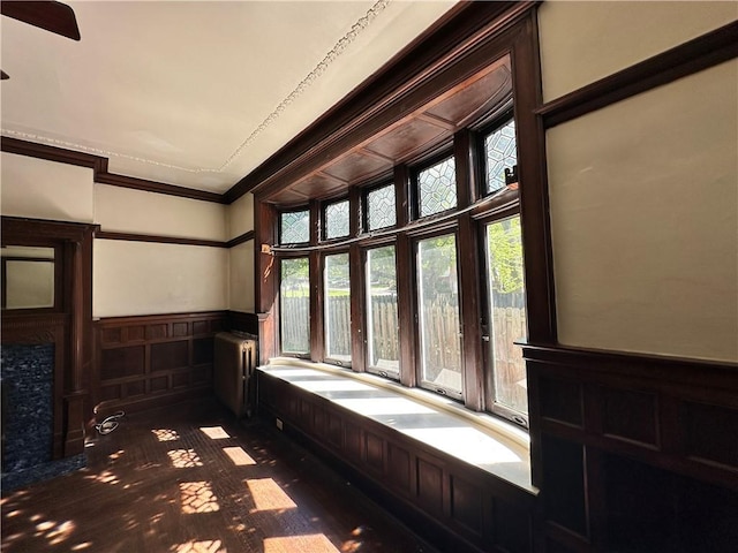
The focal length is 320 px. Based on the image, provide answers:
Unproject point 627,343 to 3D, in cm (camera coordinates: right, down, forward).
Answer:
(96, 25, 120)

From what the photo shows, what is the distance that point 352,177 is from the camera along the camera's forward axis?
335 centimetres

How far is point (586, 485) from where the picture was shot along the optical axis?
128cm

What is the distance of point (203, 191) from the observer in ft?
15.4

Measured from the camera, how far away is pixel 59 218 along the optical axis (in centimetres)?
313

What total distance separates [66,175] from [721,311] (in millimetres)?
4808

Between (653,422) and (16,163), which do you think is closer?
(653,422)

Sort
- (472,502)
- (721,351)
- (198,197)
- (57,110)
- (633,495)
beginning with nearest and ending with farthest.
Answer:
(721,351)
(633,495)
(472,502)
(57,110)
(198,197)

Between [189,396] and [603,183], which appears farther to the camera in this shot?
[189,396]

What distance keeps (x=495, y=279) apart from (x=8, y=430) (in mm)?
4189

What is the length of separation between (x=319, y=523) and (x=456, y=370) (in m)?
1.38

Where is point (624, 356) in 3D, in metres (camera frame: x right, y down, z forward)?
(0.93, 0.29, 1.18)

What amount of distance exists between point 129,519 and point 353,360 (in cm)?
205

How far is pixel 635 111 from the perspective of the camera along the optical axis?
1.19 metres

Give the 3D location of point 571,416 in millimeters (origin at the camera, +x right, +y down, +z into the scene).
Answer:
(837, 579, 1336)

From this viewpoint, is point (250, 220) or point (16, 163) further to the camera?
point (250, 220)

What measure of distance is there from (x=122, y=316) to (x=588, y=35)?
496cm

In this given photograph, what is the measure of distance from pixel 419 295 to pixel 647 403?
1.75 m

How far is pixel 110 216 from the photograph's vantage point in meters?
3.95

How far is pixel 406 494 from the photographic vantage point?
6.76 feet

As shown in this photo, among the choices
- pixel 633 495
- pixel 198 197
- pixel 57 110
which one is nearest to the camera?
pixel 633 495

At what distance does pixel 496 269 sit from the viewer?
214 centimetres

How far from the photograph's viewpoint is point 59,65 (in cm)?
208
